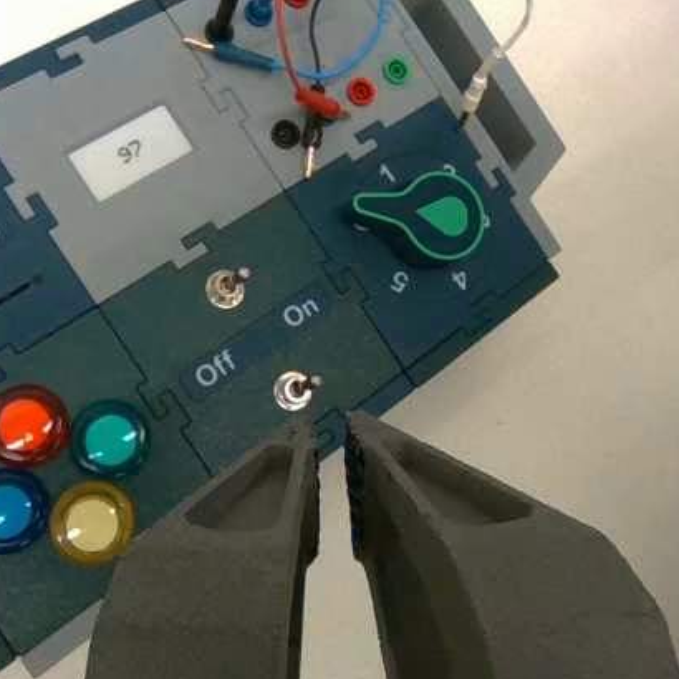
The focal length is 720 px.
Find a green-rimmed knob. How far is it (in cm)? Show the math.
Location: (428, 216)
Opposite edges: (382, 234), (482, 205)
Size in pixels = √((482 - 382)² + (234 - 205)²) = 104 px
True size ≈ 5.0 cm
Distance = focal length · true size / size in pixels = 720 · 5.0 / 104 = 34.6 cm
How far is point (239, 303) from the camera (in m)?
0.321
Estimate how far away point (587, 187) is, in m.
0.475
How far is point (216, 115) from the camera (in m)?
0.331
